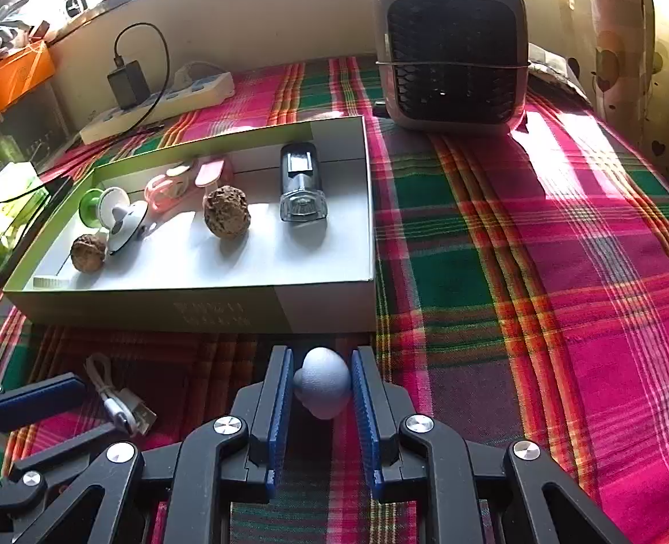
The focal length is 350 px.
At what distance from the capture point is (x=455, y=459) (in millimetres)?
67

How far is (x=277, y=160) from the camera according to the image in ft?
0.819

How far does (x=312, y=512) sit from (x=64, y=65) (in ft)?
2.462

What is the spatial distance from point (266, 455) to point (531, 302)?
13.9cm

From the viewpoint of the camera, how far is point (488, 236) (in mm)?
183

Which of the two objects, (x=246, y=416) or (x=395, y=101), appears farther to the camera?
(x=395, y=101)

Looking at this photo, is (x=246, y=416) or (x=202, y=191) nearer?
(x=246, y=416)

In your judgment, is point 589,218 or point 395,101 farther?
point 395,101

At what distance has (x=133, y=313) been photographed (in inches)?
6.08

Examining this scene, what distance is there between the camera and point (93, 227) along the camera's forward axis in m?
0.234

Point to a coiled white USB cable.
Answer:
(116, 404)

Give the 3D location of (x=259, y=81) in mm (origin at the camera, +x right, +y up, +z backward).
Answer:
(-103, 268, -440)

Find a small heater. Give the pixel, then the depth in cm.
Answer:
[453,55], 20.6 cm

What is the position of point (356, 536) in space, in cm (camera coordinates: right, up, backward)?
(0.9, -9.2, -9.8)

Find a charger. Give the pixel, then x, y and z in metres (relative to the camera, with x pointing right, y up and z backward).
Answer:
[129,84], at (-0.288, 0.266, -0.388)

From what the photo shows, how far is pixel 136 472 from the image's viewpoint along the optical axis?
59mm

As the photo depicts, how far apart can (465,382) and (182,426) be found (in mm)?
121

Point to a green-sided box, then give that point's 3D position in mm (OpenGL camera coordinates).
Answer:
(149,311), at (-87, -19, -151)

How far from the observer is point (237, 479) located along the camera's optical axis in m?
0.064

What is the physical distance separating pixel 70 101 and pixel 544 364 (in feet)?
2.561

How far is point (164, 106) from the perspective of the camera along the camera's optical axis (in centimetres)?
39.4
